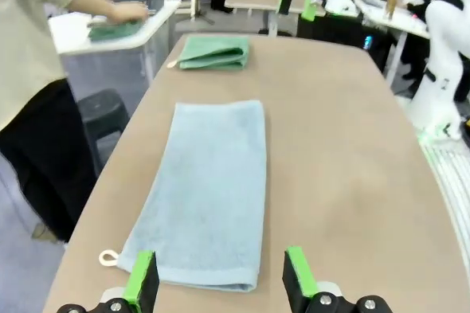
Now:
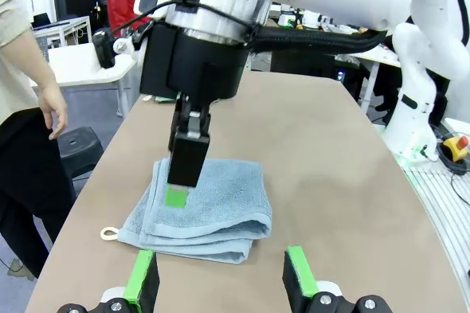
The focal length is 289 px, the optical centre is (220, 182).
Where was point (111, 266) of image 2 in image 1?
[134, 236]
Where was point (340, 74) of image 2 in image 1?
[367, 39]
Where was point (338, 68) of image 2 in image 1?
[365, 33]
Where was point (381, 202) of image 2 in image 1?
[399, 182]
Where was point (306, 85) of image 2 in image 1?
[331, 54]
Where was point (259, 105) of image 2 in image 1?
[282, 74]
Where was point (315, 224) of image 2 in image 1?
[332, 200]
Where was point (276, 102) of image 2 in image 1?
[299, 71]
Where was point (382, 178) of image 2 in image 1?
[402, 157]
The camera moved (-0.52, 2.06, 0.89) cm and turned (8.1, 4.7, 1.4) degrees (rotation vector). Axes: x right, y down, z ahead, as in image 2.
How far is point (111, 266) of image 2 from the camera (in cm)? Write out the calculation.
In image 1: (134, 236)
Lens distortion: too large to triangulate
Depth ≈ 34.1 cm
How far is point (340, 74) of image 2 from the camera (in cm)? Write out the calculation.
In image 1: (367, 39)
Lens distortion: too large to triangulate
Depth ≈ 230.8 cm
